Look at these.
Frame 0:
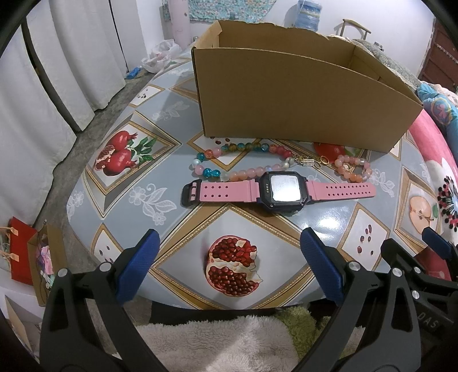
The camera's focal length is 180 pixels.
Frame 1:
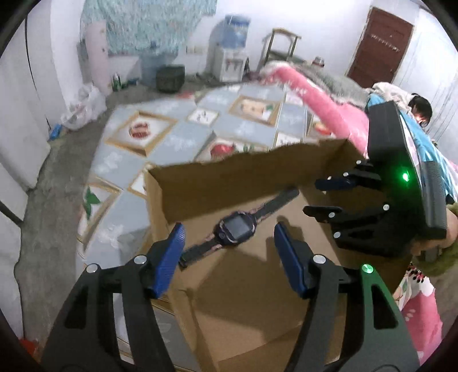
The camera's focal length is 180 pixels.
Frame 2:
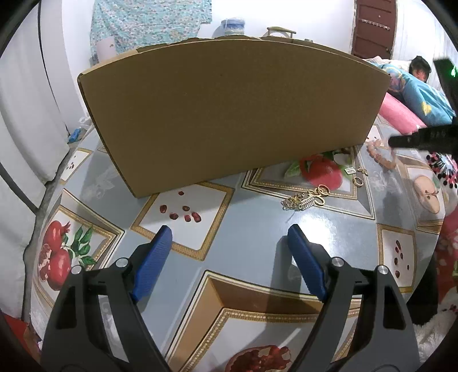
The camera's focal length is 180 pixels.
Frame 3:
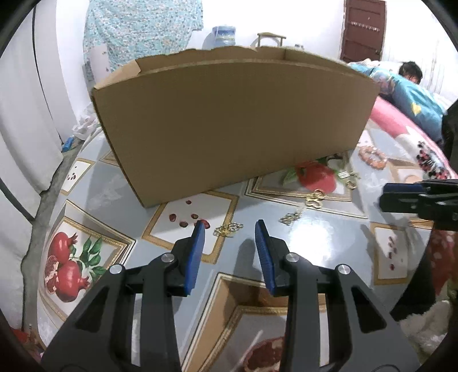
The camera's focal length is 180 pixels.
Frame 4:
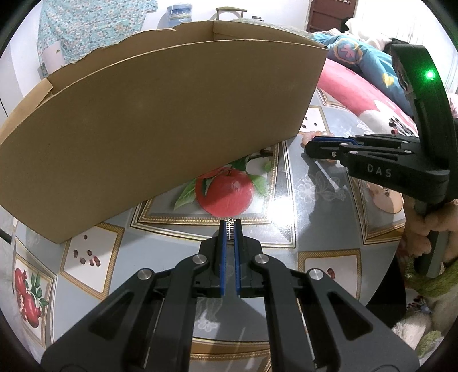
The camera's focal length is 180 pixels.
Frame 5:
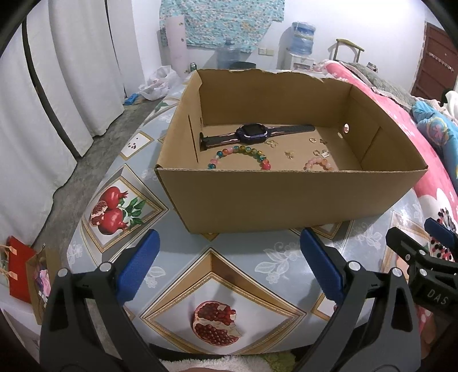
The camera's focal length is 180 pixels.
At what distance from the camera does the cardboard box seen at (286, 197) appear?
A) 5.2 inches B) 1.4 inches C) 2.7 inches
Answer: A
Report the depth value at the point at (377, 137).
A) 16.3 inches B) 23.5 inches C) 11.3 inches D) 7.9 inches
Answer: D
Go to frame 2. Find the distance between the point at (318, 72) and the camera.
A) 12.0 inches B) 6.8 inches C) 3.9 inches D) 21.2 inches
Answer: C
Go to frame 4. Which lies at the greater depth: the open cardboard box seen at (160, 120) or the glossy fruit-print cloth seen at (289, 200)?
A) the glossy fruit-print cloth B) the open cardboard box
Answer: A
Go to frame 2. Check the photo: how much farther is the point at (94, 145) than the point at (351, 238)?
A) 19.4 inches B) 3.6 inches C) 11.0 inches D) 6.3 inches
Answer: B
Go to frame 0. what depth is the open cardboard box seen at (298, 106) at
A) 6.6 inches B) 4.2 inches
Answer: A
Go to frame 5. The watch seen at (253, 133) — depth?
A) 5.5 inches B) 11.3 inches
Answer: B
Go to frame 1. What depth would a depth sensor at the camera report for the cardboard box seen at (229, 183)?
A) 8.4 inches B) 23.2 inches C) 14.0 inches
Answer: A
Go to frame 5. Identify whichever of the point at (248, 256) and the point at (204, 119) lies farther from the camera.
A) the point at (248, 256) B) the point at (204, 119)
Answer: B
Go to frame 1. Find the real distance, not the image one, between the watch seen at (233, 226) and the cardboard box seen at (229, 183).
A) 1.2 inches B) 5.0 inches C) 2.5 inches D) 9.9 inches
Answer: C
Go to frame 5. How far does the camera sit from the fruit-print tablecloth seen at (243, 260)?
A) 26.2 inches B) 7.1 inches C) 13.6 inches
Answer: B
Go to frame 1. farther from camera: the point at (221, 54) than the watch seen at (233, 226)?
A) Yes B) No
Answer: A
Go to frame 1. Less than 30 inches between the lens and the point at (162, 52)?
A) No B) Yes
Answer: A
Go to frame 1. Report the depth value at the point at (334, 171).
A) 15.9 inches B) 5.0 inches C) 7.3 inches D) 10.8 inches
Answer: D
